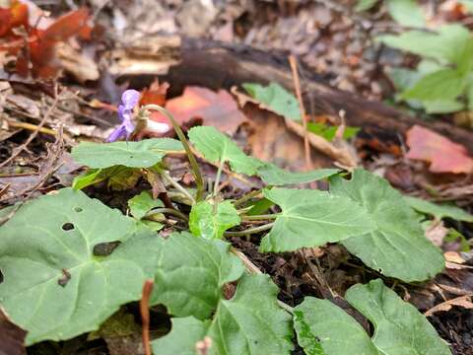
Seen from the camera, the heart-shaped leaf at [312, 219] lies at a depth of 12 in.
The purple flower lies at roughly 13 in from the camera.
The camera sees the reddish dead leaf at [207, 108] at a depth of 19 in.
